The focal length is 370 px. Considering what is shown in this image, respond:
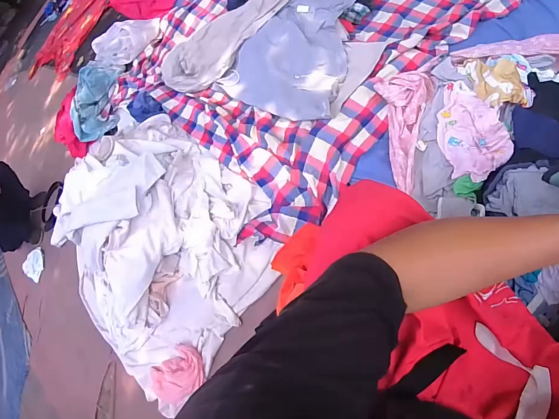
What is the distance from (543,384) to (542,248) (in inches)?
11.59

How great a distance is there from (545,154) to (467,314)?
1.515ft

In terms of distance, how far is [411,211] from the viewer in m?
0.444

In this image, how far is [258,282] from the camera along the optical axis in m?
1.100

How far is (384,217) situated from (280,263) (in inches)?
24.54

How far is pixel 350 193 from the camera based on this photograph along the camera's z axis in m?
0.492

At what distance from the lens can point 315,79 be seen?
115.3cm

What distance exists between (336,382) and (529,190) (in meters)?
0.663

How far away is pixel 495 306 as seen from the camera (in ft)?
1.644

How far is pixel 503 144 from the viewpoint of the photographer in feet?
2.548

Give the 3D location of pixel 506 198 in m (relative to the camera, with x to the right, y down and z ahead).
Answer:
(0.496, -0.033, 0.714)

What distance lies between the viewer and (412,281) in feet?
1.105

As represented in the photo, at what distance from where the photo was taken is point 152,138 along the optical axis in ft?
4.214

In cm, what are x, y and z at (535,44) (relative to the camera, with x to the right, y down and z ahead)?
(68.8, -50.3, 80.1)

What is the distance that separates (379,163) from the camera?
0.988m

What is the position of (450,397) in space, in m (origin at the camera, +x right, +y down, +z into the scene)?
(0.216, 0.248, 0.405)
